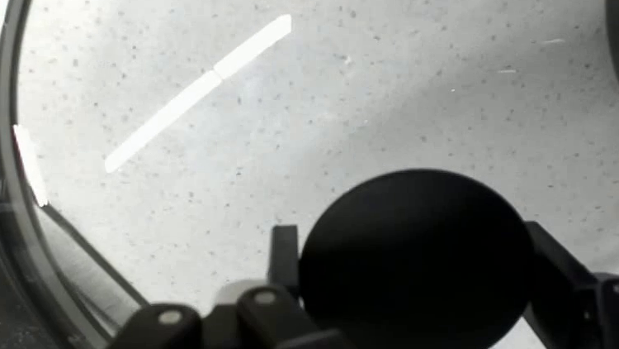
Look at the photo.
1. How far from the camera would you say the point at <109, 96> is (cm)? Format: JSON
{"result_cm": 31.7}
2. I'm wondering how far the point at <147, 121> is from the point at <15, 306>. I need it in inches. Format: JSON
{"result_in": 12.8}
